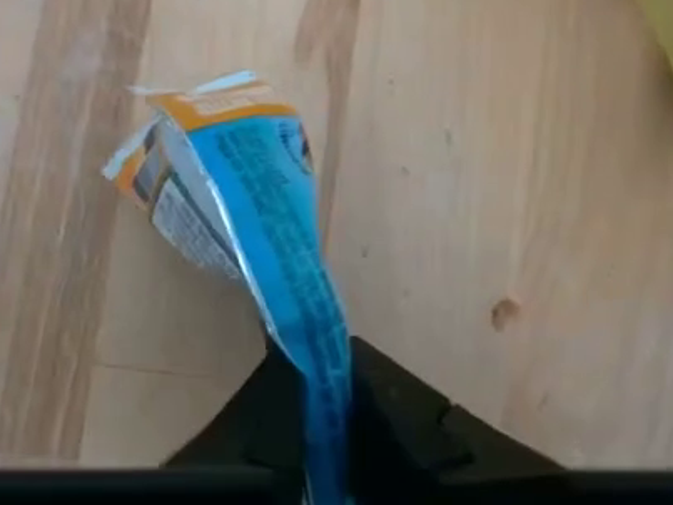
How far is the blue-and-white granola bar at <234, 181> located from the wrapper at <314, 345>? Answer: 3.0 cm
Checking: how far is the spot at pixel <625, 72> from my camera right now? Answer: 14.2 cm
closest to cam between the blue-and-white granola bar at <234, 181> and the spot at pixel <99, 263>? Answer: the blue-and-white granola bar at <234, 181>
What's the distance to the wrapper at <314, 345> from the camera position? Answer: 8.8 cm
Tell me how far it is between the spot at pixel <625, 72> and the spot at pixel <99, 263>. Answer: 13.3 cm
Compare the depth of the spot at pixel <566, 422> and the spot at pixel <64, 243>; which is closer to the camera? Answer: the spot at pixel <64, 243>
